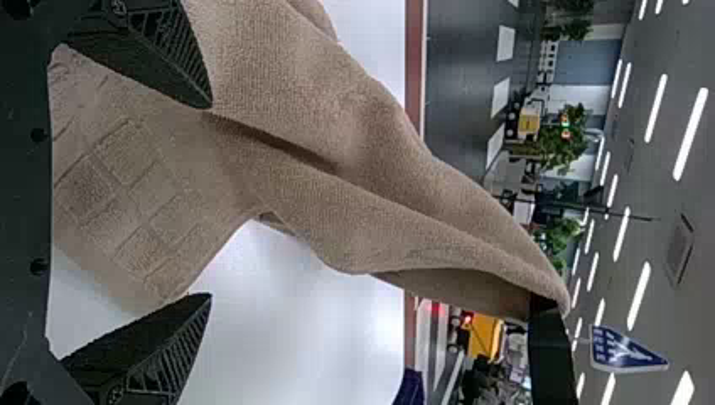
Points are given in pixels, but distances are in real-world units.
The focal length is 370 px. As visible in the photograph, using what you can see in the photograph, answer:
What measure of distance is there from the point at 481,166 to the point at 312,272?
20.120 ft

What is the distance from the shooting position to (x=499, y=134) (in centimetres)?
743.4

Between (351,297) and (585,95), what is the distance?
11344 mm

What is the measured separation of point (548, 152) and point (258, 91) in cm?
939.2

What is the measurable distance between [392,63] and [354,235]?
34.4 centimetres

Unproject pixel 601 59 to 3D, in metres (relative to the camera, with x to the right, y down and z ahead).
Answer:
(6.296, -3.649, 9.350)

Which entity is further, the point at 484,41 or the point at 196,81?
the point at 484,41

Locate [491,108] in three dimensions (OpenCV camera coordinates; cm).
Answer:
(227.5, -156.6, 619.3)

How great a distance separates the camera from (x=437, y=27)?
312.8 cm

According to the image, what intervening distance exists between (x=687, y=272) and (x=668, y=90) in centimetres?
364.5

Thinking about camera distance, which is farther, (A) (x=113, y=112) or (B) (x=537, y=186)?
(B) (x=537, y=186)

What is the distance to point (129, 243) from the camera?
0.698ft

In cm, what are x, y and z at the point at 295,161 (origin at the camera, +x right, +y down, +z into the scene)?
(-4.0, -2.6, 24.0)

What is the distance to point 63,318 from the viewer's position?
18.9 centimetres

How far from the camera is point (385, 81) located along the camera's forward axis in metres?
0.49

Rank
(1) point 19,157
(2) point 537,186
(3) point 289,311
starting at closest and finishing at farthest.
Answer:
(1) point 19,157
(3) point 289,311
(2) point 537,186

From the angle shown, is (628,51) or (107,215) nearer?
(107,215)

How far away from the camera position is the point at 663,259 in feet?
17.13

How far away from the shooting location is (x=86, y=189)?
18.8cm

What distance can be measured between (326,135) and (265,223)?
0.11m

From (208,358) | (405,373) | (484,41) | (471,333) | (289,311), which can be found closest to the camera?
(208,358)

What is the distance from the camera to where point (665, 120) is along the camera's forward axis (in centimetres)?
622.9

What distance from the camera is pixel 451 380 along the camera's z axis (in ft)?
22.19
